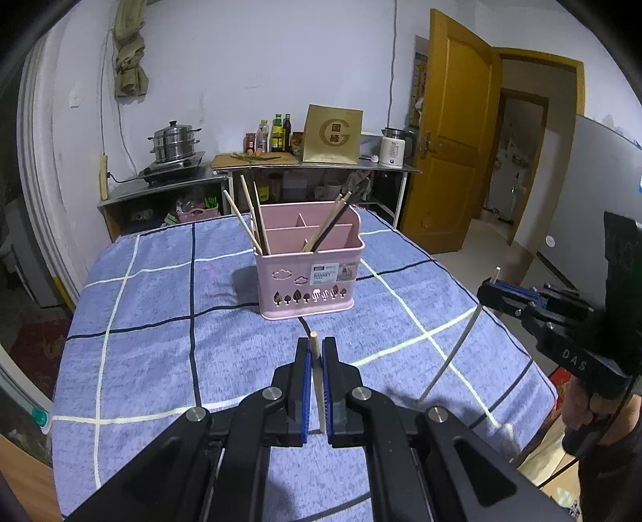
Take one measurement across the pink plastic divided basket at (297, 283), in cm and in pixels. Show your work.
Real span ≈ 16.9 cm
Edge pixels: (305, 202), (315, 313)
Span in the image = √((315 - 305)² + (313 - 202)²) = 111 px
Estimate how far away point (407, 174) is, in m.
1.33
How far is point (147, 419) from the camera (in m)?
0.21
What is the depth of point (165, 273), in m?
0.42
